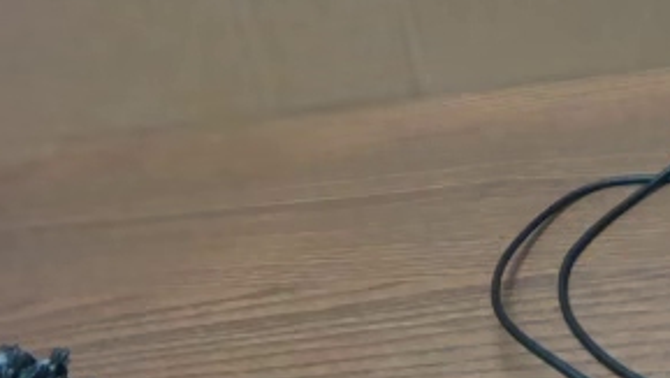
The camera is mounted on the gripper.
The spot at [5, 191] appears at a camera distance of 715 mm.
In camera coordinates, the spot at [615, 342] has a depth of 345 mm.
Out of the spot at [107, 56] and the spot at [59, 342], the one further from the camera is the spot at [107, 56].
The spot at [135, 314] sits 483 mm from the camera.
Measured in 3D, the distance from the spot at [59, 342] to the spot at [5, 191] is 281 mm.
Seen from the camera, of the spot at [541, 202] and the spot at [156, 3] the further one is the spot at [156, 3].
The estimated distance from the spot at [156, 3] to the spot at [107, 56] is 81 mm.
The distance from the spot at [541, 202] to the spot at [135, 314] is 256 mm.
